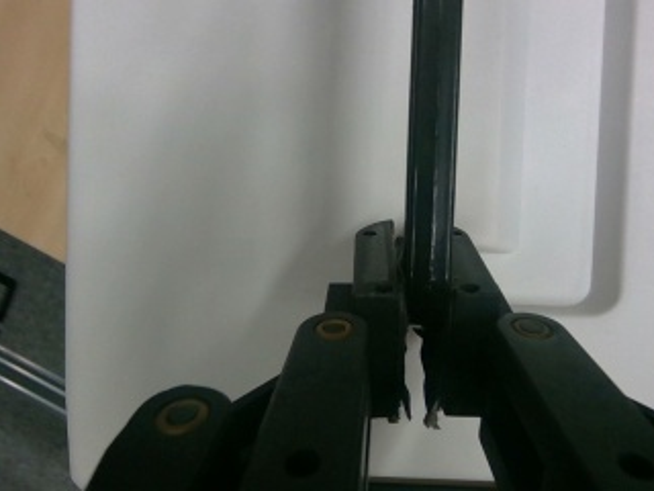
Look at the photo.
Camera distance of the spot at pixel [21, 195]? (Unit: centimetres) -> The camera is 35.4 cm from the spot at pixel [21, 195].
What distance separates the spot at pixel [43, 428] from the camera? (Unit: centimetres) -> Close to 117.1 cm.
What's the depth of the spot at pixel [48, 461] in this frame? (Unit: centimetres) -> I'd say 118.3 cm.
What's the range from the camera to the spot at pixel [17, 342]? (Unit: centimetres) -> Around 114.7 cm.
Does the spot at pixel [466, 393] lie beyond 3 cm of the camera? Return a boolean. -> True
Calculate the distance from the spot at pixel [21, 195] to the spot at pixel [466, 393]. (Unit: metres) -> About 0.382 m, straight-line.
